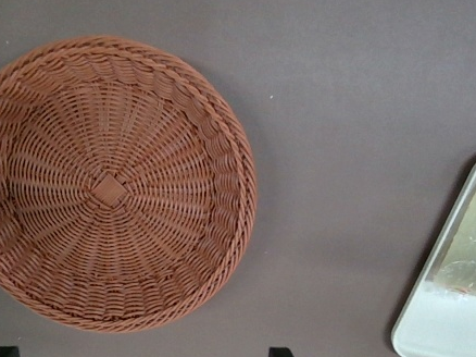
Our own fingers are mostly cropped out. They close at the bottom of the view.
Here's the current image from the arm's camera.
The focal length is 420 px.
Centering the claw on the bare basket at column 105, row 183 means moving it 63 millimetres left and 42 millimetres up.
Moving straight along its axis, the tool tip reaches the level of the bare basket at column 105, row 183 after 293 millimetres.
